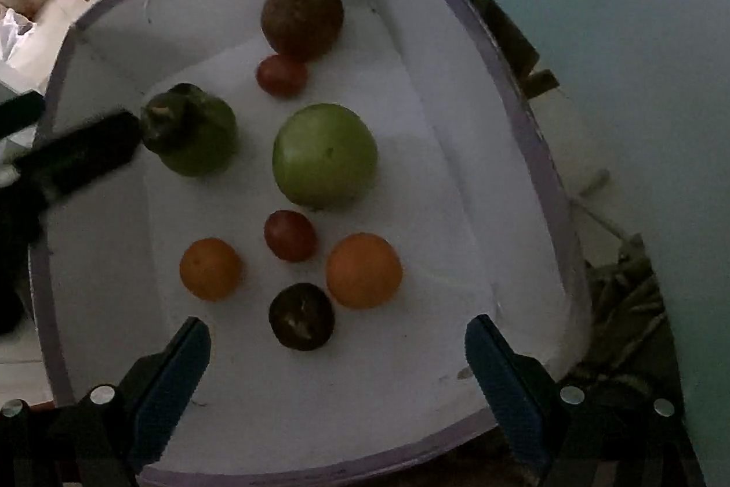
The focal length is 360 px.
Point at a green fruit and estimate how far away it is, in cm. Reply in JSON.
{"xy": [325, 154], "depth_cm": 19.5}
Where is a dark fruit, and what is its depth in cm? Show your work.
Pixel: (300, 311)
Endpoints: (288, 287), (316, 348)
Apparent span = √((316 - 288)² + (348 - 287)²) = 67 px
Physical span ≈ 4.1 cm
Depth = focal length × physical span / apparent span = 360 × 4.1 / 67 = 22.0 cm
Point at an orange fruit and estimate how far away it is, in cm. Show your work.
Pixel: (364, 267)
Endpoints: (326, 271), (402, 271)
Apparent span = 402 - 326 = 76 px
Physical span ≈ 4.4 cm
Depth = focal length × physical span / apparent span = 360 × 4.4 / 76 = 20.8 cm
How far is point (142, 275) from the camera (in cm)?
25.2
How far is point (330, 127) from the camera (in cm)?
19.8
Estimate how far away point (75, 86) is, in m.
0.219
